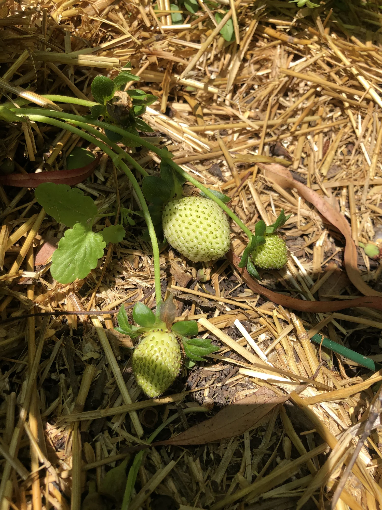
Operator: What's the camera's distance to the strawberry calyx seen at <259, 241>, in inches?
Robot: roughly 8.4 inches
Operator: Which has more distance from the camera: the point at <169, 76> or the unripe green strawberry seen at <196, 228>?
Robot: the point at <169, 76>
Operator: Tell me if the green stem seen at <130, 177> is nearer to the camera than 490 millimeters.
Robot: yes
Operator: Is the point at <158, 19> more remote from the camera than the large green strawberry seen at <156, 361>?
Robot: yes
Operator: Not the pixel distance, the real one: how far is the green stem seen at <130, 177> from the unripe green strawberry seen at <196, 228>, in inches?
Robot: roughly 1.3 inches
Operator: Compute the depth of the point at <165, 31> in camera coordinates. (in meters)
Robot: roughly 0.259 meters
